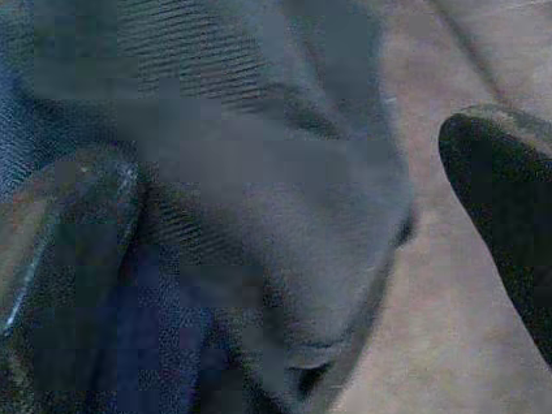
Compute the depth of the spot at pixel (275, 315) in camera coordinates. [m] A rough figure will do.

0.10 meters from the camera.

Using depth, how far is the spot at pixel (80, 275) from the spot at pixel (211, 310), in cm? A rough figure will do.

Estimated: 3 centimeters.

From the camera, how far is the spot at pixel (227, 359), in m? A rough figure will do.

Somewhere near 0.10 meters.

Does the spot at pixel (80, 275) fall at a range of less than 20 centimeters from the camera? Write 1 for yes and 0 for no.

1

